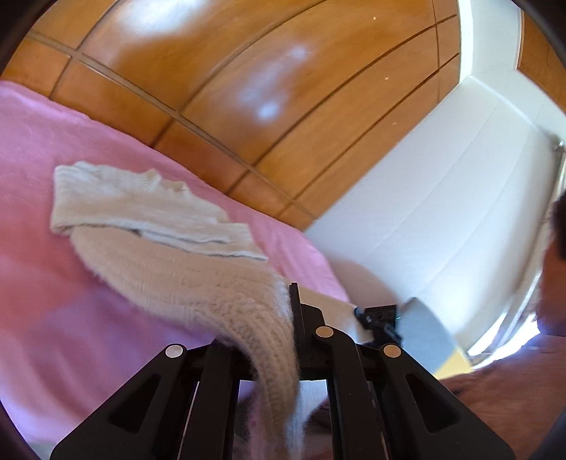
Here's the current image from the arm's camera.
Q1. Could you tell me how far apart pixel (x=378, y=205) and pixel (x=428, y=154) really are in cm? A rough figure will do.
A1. 52 centimetres

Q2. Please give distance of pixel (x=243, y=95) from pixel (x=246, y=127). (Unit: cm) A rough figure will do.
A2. 12 centimetres

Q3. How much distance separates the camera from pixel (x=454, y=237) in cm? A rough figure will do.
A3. 104 centimetres

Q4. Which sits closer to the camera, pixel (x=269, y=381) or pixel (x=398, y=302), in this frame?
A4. pixel (x=269, y=381)

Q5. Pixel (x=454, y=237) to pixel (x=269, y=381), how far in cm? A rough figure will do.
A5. 145 centimetres

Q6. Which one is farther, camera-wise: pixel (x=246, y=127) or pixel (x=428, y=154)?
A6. pixel (x=428, y=154)

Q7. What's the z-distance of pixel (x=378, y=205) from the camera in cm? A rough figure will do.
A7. 130 centimetres

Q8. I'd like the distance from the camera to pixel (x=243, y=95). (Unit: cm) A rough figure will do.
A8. 57 centimetres

